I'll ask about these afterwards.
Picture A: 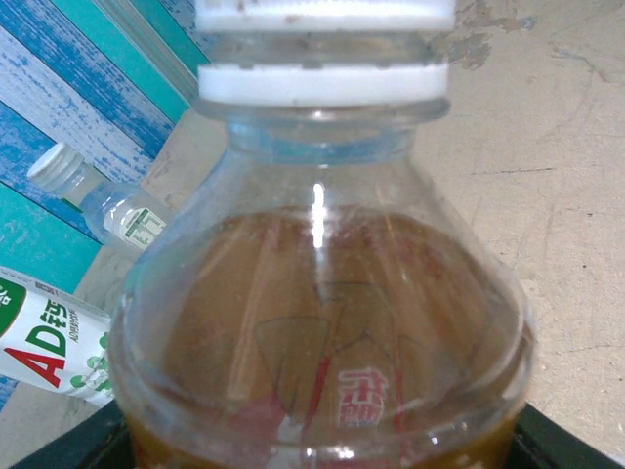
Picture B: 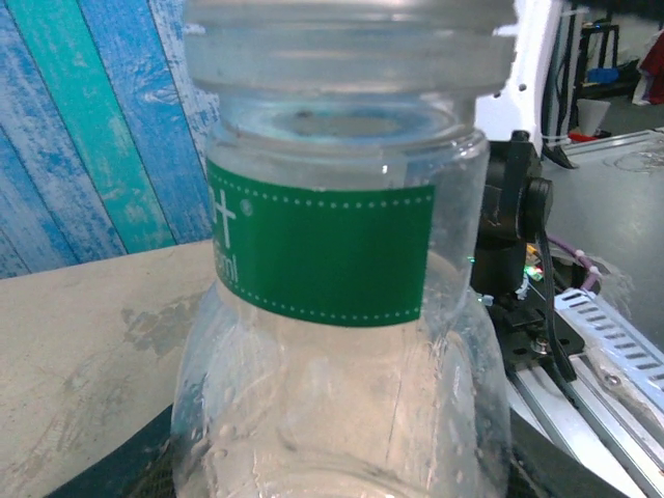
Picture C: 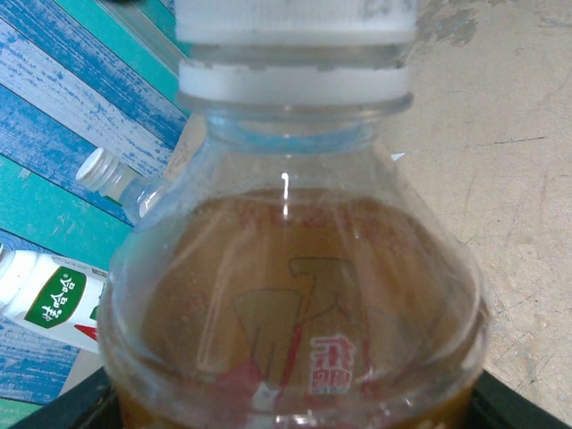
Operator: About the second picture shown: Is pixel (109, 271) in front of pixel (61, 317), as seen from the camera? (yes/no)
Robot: no
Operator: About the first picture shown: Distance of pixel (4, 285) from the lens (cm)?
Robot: The camera is 24.1 centimeters from pixel (4, 285).
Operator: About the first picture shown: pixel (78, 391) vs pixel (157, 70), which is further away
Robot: It would be pixel (157, 70).
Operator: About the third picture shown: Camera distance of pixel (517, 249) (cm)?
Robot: Looks like 20.9 centimeters.
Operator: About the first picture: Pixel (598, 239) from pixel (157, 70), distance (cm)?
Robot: Looks like 76.5 centimeters.
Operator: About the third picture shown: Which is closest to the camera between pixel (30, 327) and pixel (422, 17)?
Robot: Pixel (30, 327) sits closer.
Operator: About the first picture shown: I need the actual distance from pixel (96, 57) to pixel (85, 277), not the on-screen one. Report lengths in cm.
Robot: Looks like 37.5 centimeters.
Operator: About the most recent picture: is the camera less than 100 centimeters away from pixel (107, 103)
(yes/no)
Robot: yes
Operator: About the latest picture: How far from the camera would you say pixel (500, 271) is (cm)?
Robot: 20.9 centimeters or so.
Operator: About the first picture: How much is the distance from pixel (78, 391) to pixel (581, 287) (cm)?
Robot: Roughly 33.5 centimeters.
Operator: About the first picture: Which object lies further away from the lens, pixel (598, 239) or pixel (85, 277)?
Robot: Pixel (85, 277), it's more distant.
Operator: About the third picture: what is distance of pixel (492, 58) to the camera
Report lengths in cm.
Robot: Close to 30.2 centimeters.
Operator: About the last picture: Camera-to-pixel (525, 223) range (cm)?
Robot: I'd estimate 21.4 centimeters.
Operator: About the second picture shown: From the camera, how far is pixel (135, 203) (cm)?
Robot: It's roughly 62.0 centimeters from the lens.
